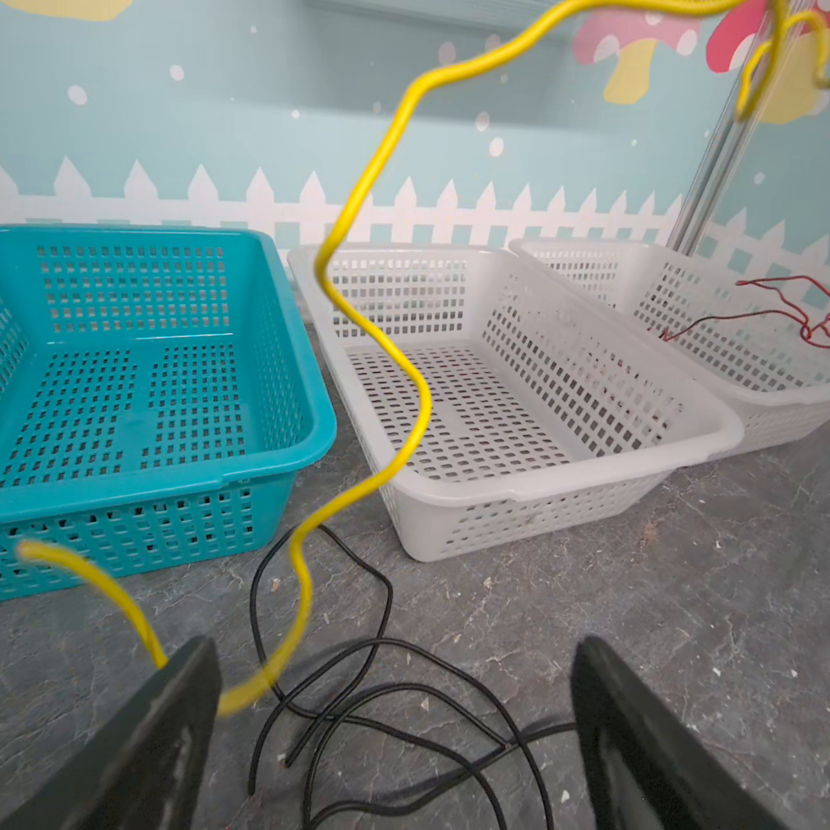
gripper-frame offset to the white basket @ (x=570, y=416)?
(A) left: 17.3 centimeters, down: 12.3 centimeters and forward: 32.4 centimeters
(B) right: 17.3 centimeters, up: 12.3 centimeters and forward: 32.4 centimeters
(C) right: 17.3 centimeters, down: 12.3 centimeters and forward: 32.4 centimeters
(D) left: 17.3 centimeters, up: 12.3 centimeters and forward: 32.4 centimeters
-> (C)
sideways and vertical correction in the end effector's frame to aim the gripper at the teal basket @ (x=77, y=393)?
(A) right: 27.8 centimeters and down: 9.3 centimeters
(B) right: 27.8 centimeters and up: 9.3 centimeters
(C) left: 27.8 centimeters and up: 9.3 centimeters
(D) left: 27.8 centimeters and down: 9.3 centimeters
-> (D)
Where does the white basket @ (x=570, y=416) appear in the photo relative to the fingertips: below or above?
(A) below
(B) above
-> (B)
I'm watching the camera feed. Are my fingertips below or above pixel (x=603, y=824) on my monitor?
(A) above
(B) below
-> (A)
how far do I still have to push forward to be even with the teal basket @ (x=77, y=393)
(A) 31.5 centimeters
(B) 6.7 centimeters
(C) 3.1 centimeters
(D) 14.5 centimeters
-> (A)
